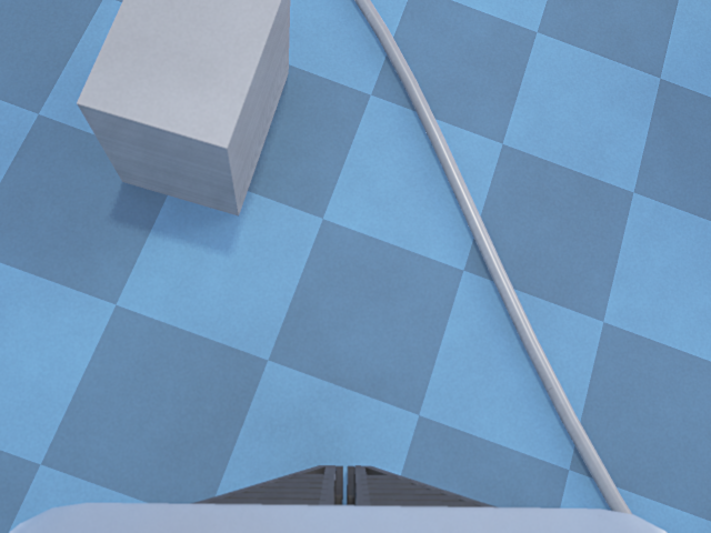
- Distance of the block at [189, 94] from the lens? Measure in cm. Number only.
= 13.9
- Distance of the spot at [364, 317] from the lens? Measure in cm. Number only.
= 17.3
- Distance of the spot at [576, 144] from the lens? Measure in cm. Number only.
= 19.4
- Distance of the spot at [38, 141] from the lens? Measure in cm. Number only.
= 17.5
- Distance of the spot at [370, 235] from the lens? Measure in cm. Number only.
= 17.9
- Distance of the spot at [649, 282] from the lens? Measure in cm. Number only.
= 18.5
